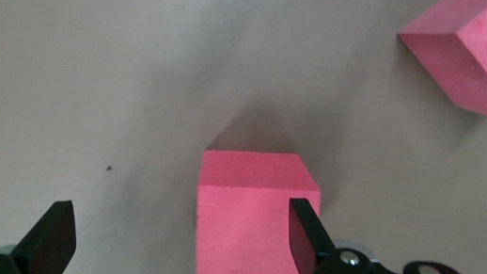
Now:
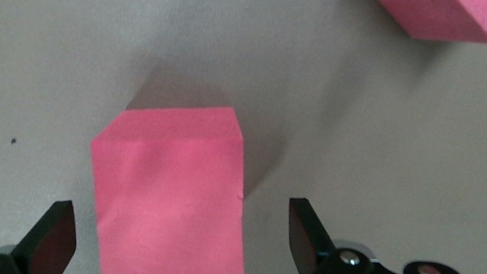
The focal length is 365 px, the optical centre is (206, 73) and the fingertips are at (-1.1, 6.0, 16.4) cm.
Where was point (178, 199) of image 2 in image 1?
[264, 235]
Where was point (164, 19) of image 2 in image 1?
[246, 77]
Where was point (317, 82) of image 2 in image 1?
[371, 137]
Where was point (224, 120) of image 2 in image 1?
[296, 167]
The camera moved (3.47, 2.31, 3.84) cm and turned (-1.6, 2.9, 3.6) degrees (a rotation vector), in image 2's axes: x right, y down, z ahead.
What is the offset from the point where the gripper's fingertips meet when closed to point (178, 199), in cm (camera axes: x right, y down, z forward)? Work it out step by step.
In image 1: (264, 235)
Lens distortion: small
With the camera's turn undone = (264, 235) rotated by (1.6, -2.9, -3.6) degrees = (254, 219)
Parallax in x = 254 − 178 = 76 px
Pixels from centre = 254 − 206 = 48 px
Depth = (focal length × move right − pixels from centre × move ahead) ÷ parallax = (365 × 3.47 − 48 × 3.84) ÷ 76 = (1266.55 − 184.32) ÷ 76 = 1082.23 ÷ 76 = 14.2 cm
Right of the camera = (x − centre x) × depth ÷ focal length = (178 − 206) × 14.2 ÷ 365 = -1.1 cm
Down from the camera = (y − centre y) × depth ÷ focal length = (199 − 73) × 14.2 ÷ 365 = 4.9 cm
Offset = (right, down, depth) − fingertips = (-1.1, 4.9, 14.2) − (-1.1, 6.0, 16.4) = (0.0, -1.1, -2.2) cm
Would the fingertips close on that exact spot? maybe
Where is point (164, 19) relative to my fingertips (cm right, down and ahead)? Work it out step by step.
In image 1: (246, 77)
Lens distortion: small
With the camera's turn undone = (246, 77) rotated by (1.6, -2.9, -3.6) degrees = (227, 65)
Parallax in x = 227 − 164 = 63 px
Pixels from centre = 227 − 206 = 21 px
Depth = (focal length × move right − pixels from centre × move ahead) ÷ parallax = (365 × 3.47 − 21 × 3.84) ÷ 63 = (1266.55 − 80.64) ÷ 63 = 1185.91 ÷ 63 = 18.8 cm
Right of the camera = (x − centre x) × depth ÷ focal length = (164 − 206) × 18.8 ÷ 365 = -2.2 cm
Down from the camera = (y − centre y) × depth ÷ focal length = (19 − 73) × 18.8 ÷ 365 = -2.8 cm
Offset = (right, down, depth) − fingertips = (-2.2, -2.8, 18.8) − (-1.1, 6.0, 16.4) = (-1.1, -8.8, 2.4) cm
Would the fingertips close on that exact spot? no
